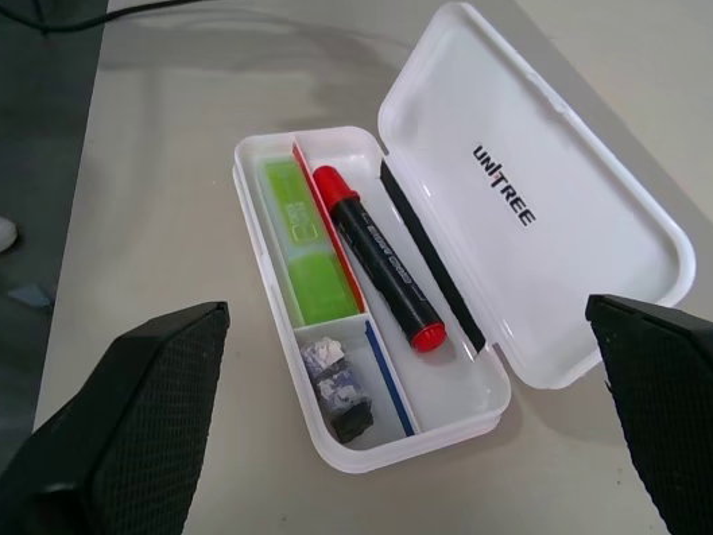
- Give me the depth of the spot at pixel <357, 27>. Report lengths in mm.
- ~441 mm
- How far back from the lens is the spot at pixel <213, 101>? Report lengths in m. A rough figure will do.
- ~0.36 m
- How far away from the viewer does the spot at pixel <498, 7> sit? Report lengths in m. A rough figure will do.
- ~0.51 m
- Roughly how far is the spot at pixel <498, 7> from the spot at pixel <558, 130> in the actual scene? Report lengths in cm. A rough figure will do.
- ~35 cm
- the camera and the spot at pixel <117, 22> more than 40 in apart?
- no
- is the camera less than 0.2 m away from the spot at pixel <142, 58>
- no
